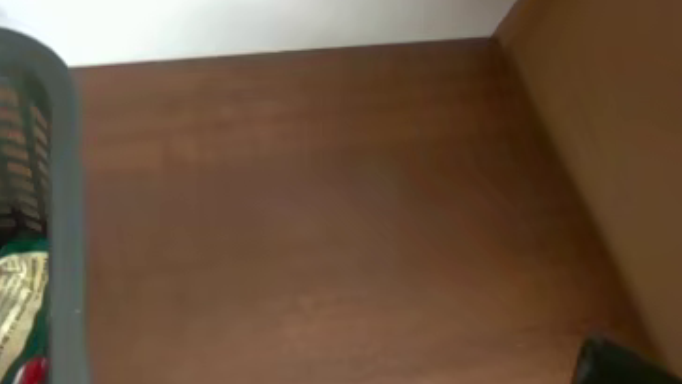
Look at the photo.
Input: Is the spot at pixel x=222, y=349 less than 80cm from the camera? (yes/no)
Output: yes
